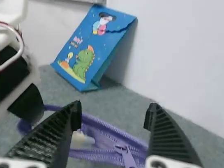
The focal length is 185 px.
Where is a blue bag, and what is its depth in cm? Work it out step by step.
Position in the image: (93, 48)
Endpoints: (70, 83), (112, 9)
Apparent span = sqrt((112 - 70)^2 + (83 - 9)^2) = 85 px
Physical span: about 25.2 cm
Distance from the camera = focal length * physical span / apparent span = 185 * 25.2 / 85 = 54.8 cm
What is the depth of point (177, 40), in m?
0.44
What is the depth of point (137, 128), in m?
0.40
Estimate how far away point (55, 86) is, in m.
0.53
